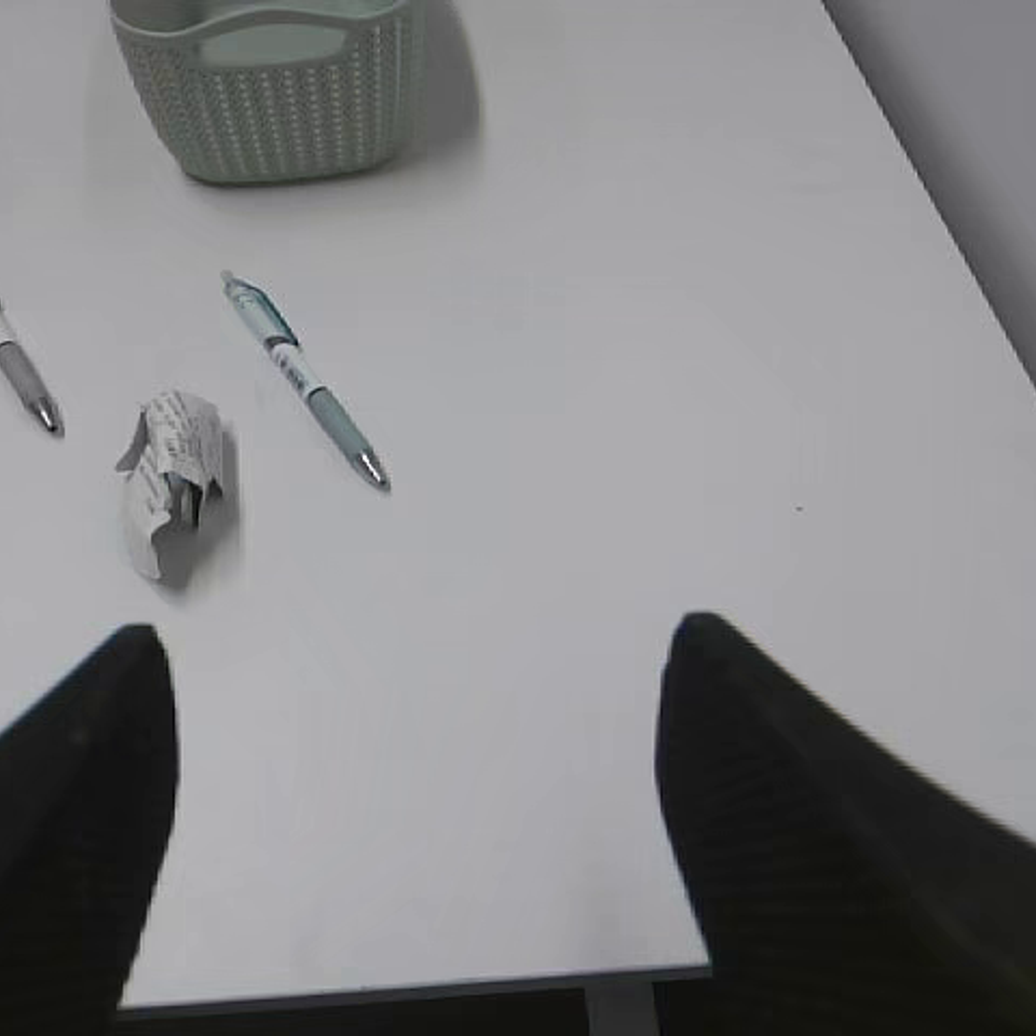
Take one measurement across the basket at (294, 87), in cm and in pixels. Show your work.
True size ≈ 13.2 cm
Edge pixels: (139, 91), (419, 91)
Apparent size = 419 - 139 = 280 px
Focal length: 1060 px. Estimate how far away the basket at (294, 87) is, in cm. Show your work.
Distance = focal length * true size / apparent size = 1060 * 13.2 / 280 = 50.0 cm
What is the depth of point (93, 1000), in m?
0.10
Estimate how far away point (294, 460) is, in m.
0.43
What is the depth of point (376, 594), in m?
0.39
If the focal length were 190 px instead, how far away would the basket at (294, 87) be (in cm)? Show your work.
Distance = focal length * true size / apparent size = 190 * 13.2 / 280 = 9.0 cm
